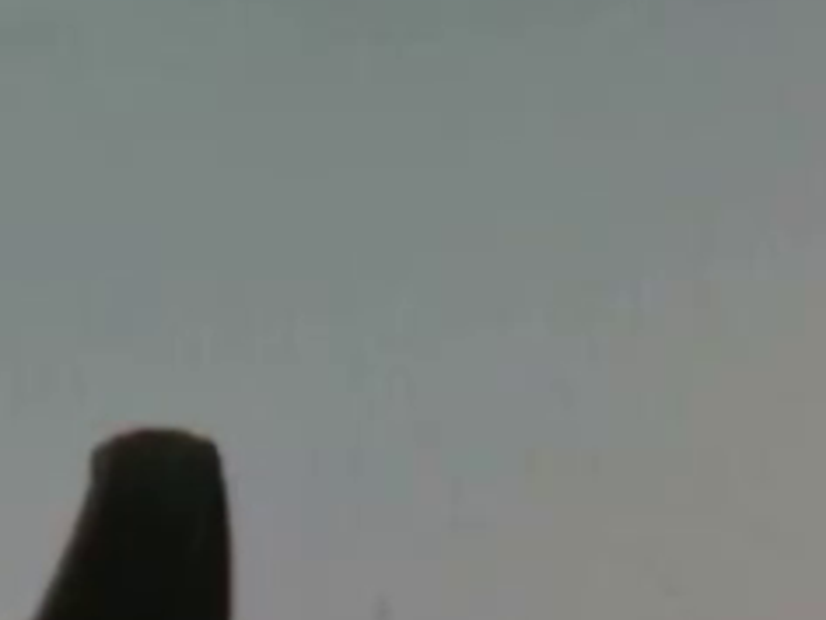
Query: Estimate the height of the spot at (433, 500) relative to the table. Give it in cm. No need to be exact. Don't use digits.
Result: Zero centimetres.
